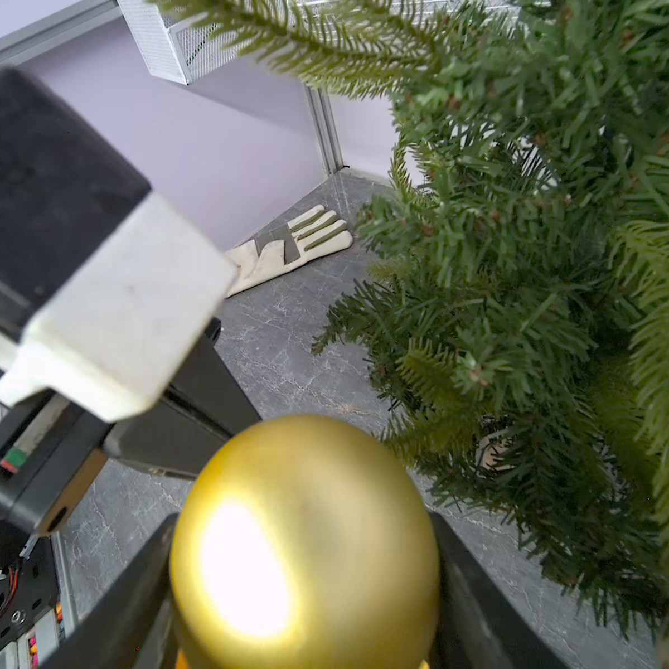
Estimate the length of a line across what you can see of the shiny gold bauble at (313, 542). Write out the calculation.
Real span ≈ 5.0 cm
Opposite edges: (173, 542), (435, 542)
Span in pixels = 435 - 173 = 262 px
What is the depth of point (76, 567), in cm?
42.0
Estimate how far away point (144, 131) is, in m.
0.607
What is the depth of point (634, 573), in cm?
13.5
